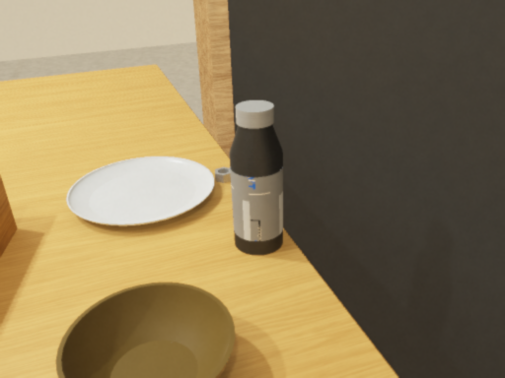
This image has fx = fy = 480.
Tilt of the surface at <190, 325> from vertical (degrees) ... 43°
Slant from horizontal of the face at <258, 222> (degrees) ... 90°
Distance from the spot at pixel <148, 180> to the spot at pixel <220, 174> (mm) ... 83 mm
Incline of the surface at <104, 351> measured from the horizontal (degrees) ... 44°
